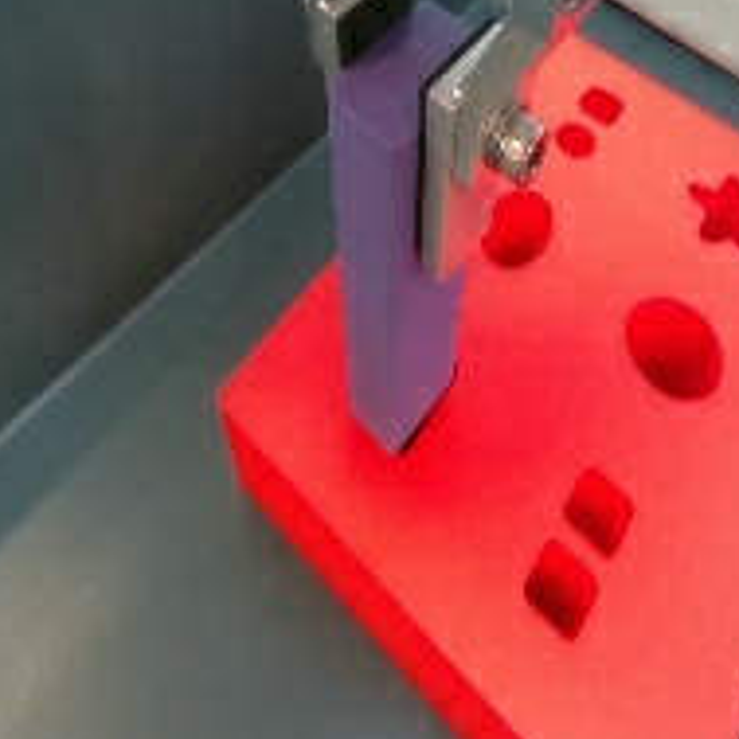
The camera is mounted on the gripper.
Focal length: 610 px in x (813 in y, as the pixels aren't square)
Point (x=314, y=604) — depth? Answer in centimetres. Round it.
23 centimeters
Would point (x=1, y=87) be more than 40 centimeters from the camera in this shot? Write 1 for yes and 0 for no.
0
the depth at point (x=240, y=447)? Answer in centimetres. Round it.
22 centimeters
Give the range difference of point (x=25, y=220) relative to point (x=623, y=733). Answer in centimetres. Round it.
7 centimeters
So how far away from us is point (x=306, y=694) in this picture? Answer in centimetres. Round it.
22 centimeters
Give me the range from the camera to point (x=76, y=451). Answer in centimetres. Round it.
26 centimeters
Distance from point (x=306, y=694) to point (x=240, y=447)? Answer in centimetres. Round it.
7 centimeters
For the log: distance between point (x=623, y=733) and point (x=1, y=87)? Answer in centimetres. Round it.
26 centimeters
